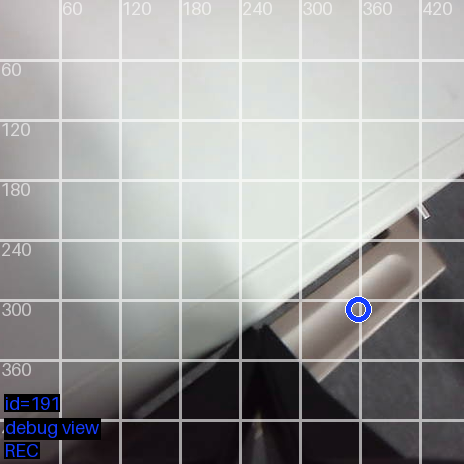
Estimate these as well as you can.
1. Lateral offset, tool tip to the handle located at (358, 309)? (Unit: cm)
Looks like 3.2 cm to the right.
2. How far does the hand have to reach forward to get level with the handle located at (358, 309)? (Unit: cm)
Approximately 2.2 cm.
